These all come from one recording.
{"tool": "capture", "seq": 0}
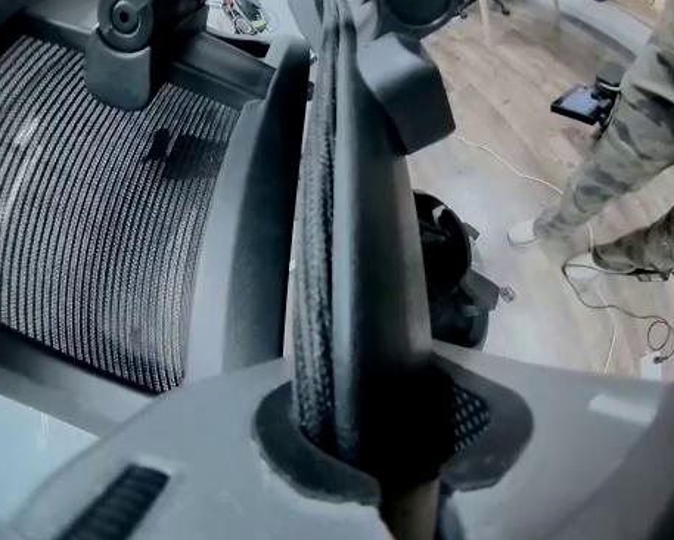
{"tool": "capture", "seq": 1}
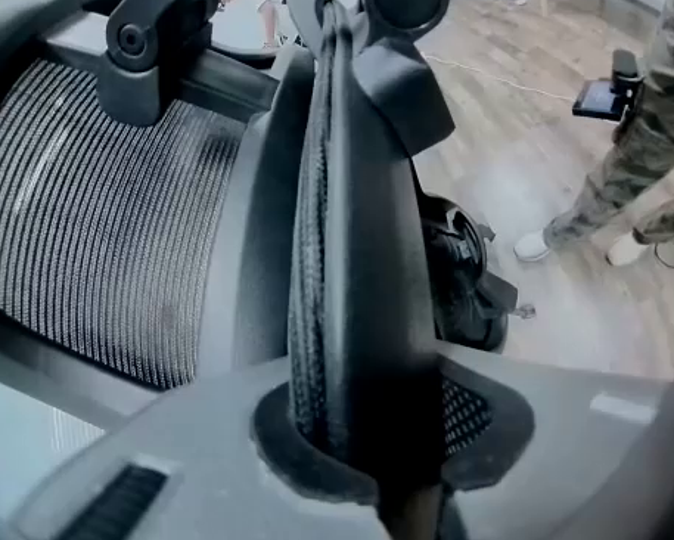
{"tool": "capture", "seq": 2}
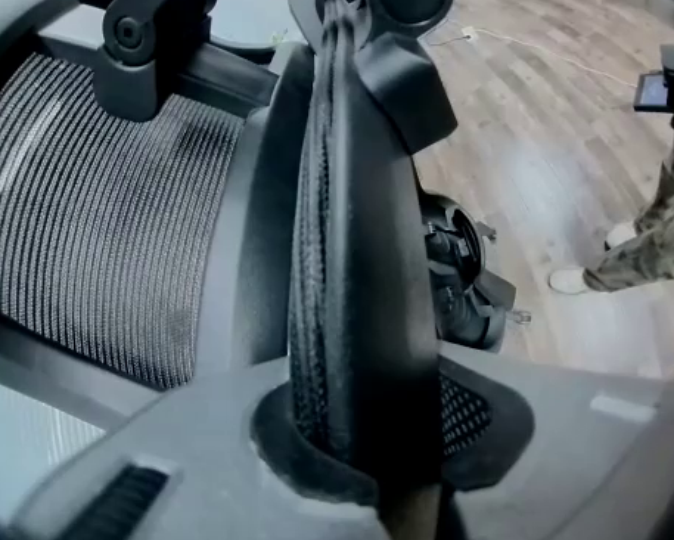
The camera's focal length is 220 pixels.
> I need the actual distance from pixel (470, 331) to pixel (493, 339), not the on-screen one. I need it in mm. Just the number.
86
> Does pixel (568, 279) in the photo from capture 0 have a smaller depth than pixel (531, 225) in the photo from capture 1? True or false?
True
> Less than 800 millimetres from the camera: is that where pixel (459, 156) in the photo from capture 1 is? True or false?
False
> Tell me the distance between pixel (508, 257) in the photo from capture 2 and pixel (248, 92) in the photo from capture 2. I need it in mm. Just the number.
1023
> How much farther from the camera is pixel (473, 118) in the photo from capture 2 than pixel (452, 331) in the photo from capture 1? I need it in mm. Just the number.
503
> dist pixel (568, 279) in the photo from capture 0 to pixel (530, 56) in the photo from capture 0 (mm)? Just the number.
1403
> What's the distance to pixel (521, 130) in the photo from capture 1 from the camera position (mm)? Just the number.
724
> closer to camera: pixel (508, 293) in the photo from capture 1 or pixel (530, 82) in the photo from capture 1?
pixel (508, 293) in the photo from capture 1
